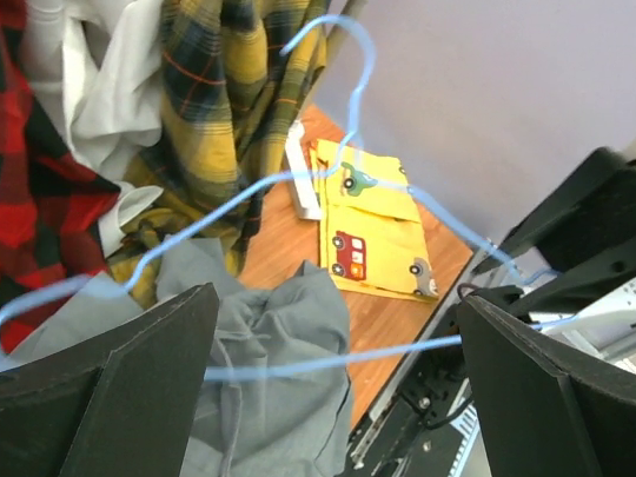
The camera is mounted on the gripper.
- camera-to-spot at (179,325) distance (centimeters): 12
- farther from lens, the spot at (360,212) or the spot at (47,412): spot at (360,212)
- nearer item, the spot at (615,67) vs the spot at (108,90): spot at (108,90)
